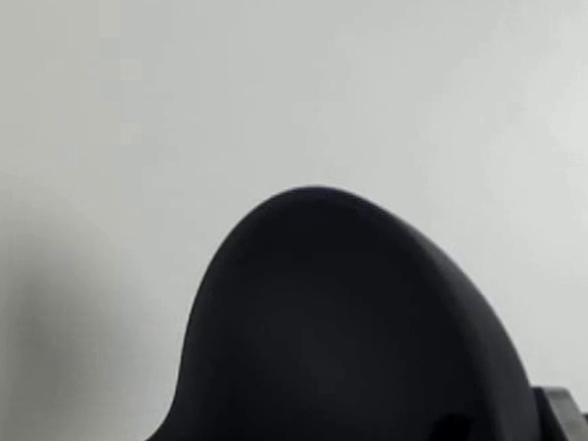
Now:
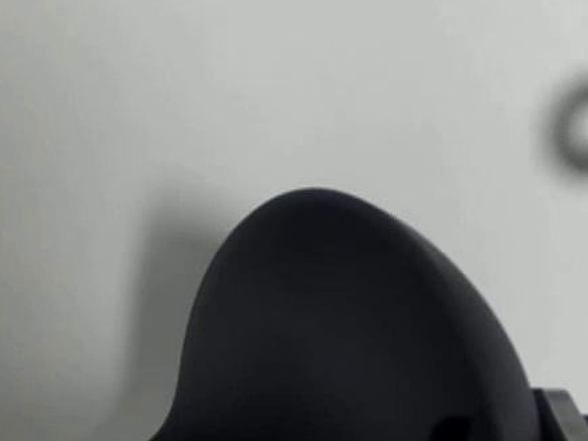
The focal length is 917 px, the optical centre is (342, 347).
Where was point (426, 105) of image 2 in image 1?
[560, 265]
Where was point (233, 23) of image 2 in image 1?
[436, 212]
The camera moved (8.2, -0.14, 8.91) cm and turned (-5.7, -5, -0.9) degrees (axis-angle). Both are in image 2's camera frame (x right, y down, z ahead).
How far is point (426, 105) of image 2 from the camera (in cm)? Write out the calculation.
In image 1: (560, 265)
Lens distortion: small
Without the rotation = (560, 265) rotated by (5.7, 5, 0.9) degrees = (652, 173)
Disparity in x = 652 − 426 = 226 px
Pixels from centre = 652 − 342 = 310 px
Depth = (focal length × move right − pixels from centre × move ahead) ÷ disparity = (917 × 8.2 − 310 × 8.91) ÷ 226 = (7519.4 − 2762.1) ÷ 226 = 4757.3 ÷ 226 = 21.1 cm
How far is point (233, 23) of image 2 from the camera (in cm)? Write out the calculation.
In image 1: (436, 212)
Lens distortion: small
Without the rotation = (436, 212) rotated by (5.7, 5, 0.9) degrees = (524, 117)
Disparity in x = 524 − 233 = 291 px
Pixels from centre = 524 − 342 = 182 px
Depth = (focal length × move right − pixels from centre × move ahead) ÷ disparity = (917 × 8.2 − 182 × 8.91) ÷ 291 = (7519.4 − 1621.62) ÷ 291 = 5897.78 ÷ 291 = 20.3 cm
